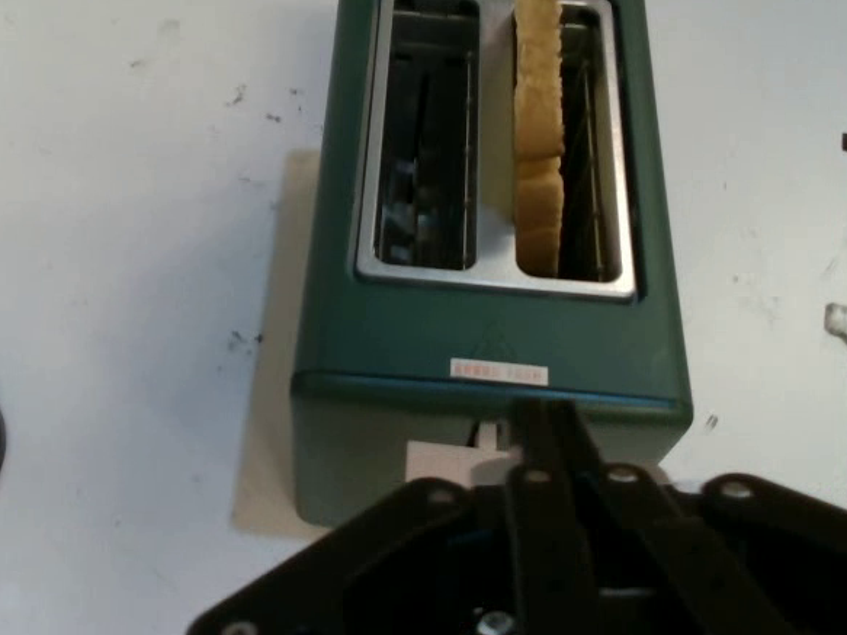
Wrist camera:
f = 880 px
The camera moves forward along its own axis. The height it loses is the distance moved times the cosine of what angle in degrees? 29 deg
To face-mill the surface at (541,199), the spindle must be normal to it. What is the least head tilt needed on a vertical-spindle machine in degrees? 73 deg
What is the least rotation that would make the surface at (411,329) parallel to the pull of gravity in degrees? 87 deg
